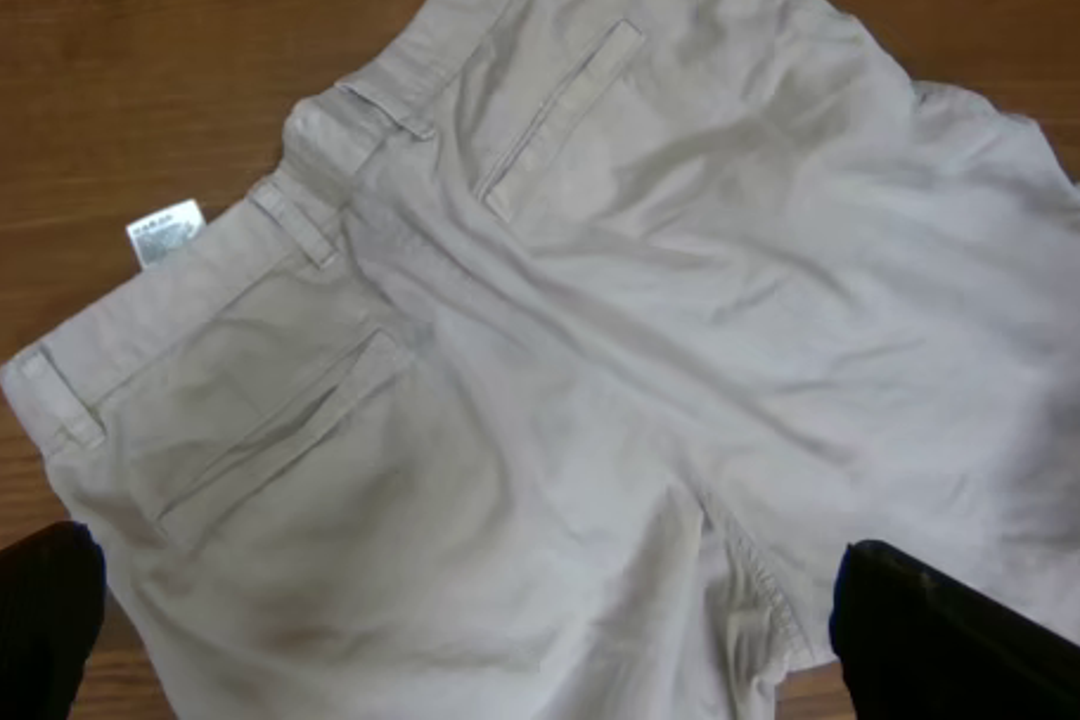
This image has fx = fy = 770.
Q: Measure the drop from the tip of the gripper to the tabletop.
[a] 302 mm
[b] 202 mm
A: [a] 302 mm
